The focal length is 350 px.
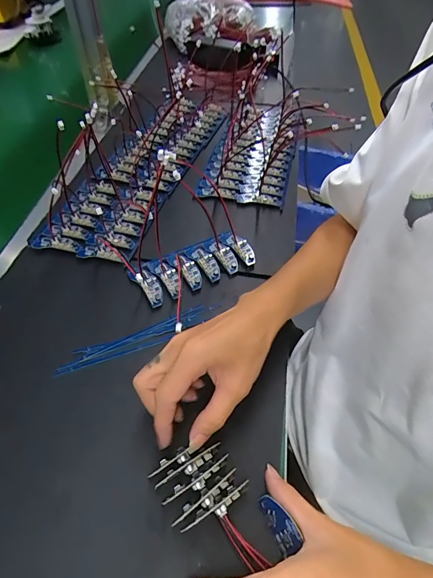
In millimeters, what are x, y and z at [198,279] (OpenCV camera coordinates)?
(-23, -12, 430)

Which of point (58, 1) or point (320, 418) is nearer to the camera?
point (320, 418)

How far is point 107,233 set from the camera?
18.67 inches

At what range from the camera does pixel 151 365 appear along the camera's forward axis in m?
0.285

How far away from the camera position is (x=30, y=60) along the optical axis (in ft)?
2.788

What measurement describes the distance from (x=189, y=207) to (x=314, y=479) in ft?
1.419

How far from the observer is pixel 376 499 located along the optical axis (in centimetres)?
37.4

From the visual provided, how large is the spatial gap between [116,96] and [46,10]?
2.072 feet

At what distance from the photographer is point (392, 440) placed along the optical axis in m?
0.344

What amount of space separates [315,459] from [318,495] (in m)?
0.042

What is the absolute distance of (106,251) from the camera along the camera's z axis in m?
0.446

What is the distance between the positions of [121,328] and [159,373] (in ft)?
0.469

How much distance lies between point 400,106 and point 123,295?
0.341 m

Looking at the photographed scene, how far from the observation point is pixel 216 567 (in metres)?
0.261

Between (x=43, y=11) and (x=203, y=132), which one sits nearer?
(x=203, y=132)

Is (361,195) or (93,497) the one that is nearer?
(93,497)

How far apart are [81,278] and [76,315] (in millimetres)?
50

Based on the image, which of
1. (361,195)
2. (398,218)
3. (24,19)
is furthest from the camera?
(24,19)

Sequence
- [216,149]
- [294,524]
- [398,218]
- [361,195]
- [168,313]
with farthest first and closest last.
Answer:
[216,149] > [168,313] > [361,195] > [398,218] > [294,524]

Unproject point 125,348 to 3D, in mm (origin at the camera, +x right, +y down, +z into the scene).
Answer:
(-99, 64, 372)

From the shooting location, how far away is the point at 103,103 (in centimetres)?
65.7

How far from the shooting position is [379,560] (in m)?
0.234

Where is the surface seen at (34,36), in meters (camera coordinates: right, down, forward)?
(-0.421, -0.582, 0.812)
